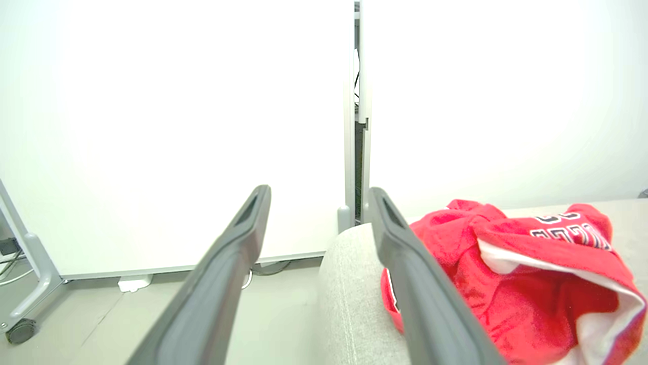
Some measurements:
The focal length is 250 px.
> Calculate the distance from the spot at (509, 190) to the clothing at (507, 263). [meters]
About 0.751m.
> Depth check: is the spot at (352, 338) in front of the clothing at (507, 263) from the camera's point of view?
no
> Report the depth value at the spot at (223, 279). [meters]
0.067m or so.
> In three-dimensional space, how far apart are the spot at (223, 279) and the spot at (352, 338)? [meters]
Around 0.269m, point to point.
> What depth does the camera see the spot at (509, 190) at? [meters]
I'd estimate 0.786m.
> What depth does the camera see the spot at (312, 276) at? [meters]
Estimated at 0.834m.
